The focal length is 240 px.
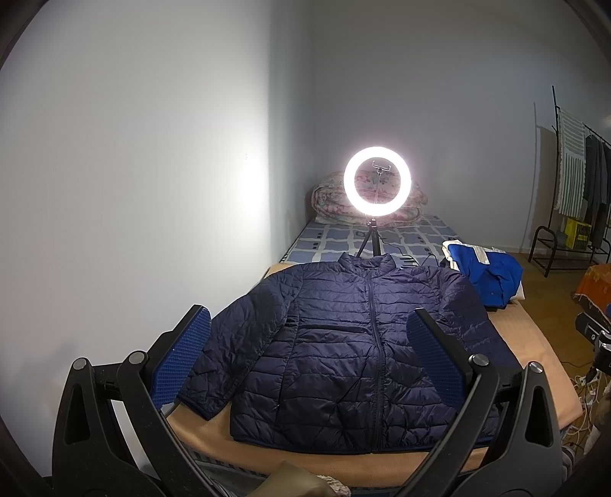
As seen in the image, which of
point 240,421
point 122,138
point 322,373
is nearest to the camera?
point 122,138

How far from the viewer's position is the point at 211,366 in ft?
1.505

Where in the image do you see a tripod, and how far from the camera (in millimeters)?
[374, 237], 937 millimeters

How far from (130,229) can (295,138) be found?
3.478 feet

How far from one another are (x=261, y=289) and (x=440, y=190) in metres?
1.669

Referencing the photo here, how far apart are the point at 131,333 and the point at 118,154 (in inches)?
11.98

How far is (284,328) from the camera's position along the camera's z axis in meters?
0.592

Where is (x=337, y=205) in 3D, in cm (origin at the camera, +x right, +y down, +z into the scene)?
(19.6, -22.7, 146.4)

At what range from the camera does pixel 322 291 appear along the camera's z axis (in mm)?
754

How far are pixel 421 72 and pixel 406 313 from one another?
1.857m

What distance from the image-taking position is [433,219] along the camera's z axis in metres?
1.618

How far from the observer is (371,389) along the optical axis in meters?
0.385

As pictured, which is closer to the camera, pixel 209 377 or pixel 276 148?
pixel 209 377

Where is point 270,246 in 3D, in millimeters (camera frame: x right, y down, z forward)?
(-146, 21, 961)

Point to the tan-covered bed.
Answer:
(542, 356)

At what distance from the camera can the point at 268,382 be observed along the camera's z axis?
0.420 metres

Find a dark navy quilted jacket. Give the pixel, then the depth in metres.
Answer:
(344,344), 0.517 metres

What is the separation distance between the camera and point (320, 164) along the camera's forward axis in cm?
179.4

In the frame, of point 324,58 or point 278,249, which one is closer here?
point 278,249

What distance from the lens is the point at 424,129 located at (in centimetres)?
155.3
